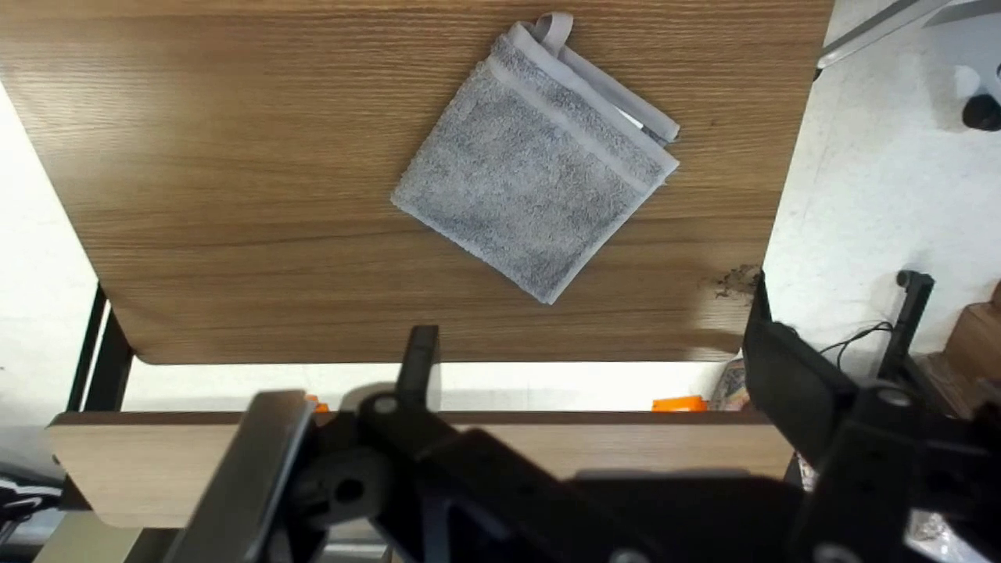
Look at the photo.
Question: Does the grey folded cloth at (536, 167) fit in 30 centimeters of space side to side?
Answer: Yes

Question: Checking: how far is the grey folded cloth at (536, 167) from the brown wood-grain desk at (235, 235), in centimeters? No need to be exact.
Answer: 28

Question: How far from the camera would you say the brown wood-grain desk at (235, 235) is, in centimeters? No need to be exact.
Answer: 53

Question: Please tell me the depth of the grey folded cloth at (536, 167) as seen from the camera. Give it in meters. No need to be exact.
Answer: 0.47

